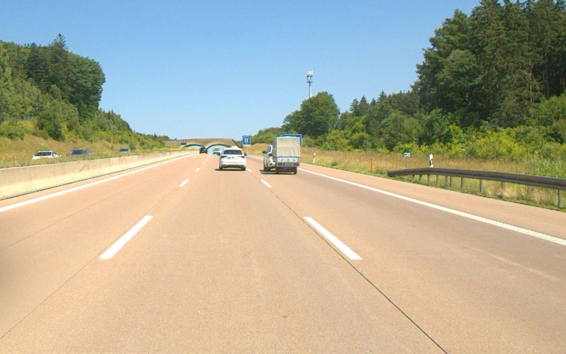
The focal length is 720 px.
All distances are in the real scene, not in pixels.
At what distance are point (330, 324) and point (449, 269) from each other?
3.37m

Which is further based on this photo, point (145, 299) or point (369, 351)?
point (145, 299)

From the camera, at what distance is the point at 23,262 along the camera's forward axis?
9.17 meters

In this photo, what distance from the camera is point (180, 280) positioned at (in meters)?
8.16

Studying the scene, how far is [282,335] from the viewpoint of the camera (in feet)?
19.3

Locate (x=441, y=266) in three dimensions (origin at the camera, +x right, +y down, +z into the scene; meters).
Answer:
(2.03, 1.09, 9.45)

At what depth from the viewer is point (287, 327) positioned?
6.06 m

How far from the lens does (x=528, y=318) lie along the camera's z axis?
21.8 ft

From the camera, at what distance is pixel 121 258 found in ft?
31.5

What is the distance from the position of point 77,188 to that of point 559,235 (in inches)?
672

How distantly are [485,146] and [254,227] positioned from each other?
49547mm

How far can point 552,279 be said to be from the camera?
8.64 metres

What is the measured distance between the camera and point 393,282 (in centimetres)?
824

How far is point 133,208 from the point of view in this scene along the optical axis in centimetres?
1697

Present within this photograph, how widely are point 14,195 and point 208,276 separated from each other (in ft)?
47.1

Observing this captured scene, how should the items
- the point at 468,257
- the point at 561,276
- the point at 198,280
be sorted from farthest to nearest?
the point at 468,257 → the point at 561,276 → the point at 198,280

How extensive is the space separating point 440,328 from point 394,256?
159 inches

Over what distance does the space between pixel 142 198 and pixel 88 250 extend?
33.5 ft

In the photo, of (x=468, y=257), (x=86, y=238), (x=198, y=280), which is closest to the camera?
(x=198, y=280)

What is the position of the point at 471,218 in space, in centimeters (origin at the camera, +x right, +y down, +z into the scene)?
(404, 84, 1579)

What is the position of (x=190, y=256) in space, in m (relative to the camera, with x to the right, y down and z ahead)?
(-1.28, 1.05, 9.96)

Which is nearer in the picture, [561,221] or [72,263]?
[72,263]
